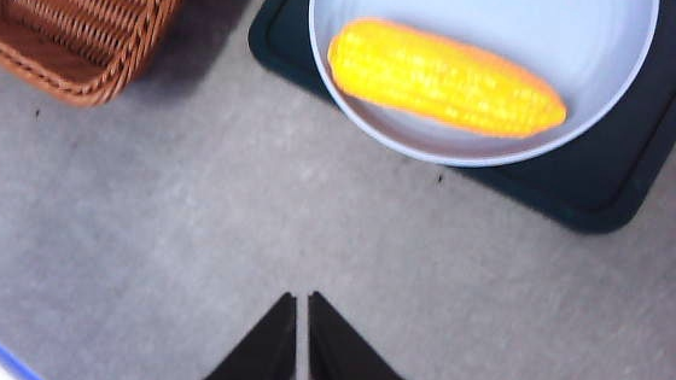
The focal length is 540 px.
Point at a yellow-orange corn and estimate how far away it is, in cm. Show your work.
Position in the image: (388, 64)
Edges: (329, 46), (565, 115)
Span in pixels = sqrt((565 - 329)^2 + (115 - 46)^2) = 246 px
Physical span ≈ 13.8 cm
Depth = focal length * physical span / span in pixels = 540 * 13.8 / 246 = 30.3 cm
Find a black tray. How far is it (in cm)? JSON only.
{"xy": [592, 185], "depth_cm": 31.9}
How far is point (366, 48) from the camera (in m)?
0.317
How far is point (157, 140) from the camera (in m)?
0.390
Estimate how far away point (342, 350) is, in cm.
9.1
